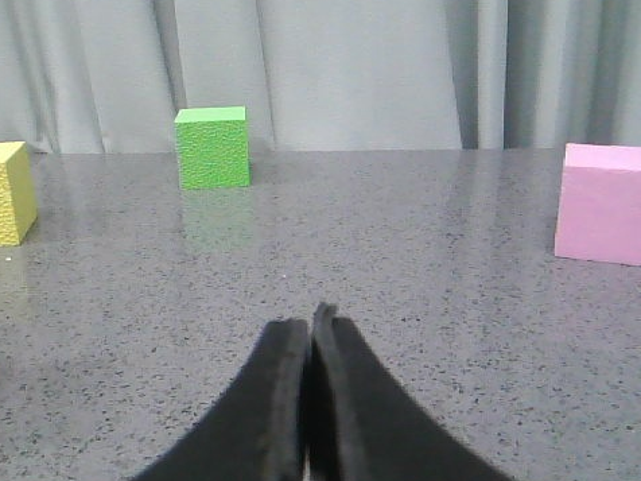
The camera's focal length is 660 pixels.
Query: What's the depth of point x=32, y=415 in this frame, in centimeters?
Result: 28.0 cm
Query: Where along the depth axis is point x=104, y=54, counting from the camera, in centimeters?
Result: 66.3 cm
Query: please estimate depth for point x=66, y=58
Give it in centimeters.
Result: 68.0 cm
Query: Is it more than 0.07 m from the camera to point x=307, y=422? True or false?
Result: true
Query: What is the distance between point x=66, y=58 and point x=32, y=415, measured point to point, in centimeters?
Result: 50.0 cm
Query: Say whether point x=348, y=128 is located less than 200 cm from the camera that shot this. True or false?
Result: true
